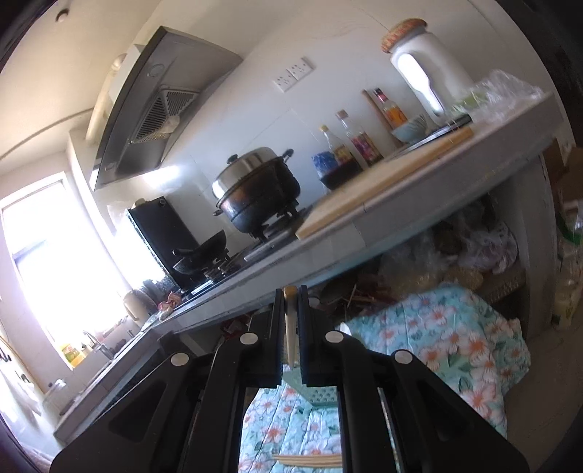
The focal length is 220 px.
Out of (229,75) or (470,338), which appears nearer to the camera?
(470,338)

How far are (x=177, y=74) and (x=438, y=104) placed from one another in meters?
0.977

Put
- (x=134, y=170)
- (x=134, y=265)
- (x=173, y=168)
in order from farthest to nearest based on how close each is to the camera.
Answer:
(x=134, y=265), (x=173, y=168), (x=134, y=170)

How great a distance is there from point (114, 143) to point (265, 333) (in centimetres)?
111.1

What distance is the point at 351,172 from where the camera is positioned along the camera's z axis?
70.5 cm

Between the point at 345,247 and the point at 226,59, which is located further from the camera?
the point at 226,59

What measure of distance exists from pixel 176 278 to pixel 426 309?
1160mm

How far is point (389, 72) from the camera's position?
642 millimetres

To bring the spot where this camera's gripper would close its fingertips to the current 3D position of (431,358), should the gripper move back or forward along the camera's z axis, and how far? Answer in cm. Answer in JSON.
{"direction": "forward", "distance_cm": 17.5}

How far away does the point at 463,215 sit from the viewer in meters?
0.515

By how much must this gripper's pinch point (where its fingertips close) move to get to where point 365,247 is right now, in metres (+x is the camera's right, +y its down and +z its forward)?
(0.145, -0.024, 0.284)

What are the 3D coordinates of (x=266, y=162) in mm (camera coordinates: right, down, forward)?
(-68, -241, 658)

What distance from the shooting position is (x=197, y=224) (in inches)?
51.66

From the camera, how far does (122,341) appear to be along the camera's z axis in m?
1.150

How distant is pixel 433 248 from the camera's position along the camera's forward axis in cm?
54.8

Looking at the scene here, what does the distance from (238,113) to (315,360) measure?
3.676ft

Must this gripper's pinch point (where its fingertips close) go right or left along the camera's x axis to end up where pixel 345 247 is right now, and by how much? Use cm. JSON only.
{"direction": "right", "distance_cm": 11.0}

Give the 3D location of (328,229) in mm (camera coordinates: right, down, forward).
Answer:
(77, -21, 426)

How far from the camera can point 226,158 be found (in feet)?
3.502

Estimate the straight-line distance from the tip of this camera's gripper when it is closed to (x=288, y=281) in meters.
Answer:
0.384

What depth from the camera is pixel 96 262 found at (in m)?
1.289

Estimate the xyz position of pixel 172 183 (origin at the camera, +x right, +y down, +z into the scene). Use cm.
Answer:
(-74.0, -36.4, 125.3)

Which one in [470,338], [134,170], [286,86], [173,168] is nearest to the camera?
[470,338]

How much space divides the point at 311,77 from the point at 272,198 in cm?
59.1

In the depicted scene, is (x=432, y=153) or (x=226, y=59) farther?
(x=226, y=59)

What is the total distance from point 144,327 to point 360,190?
1289 mm

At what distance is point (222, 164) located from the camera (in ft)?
3.566
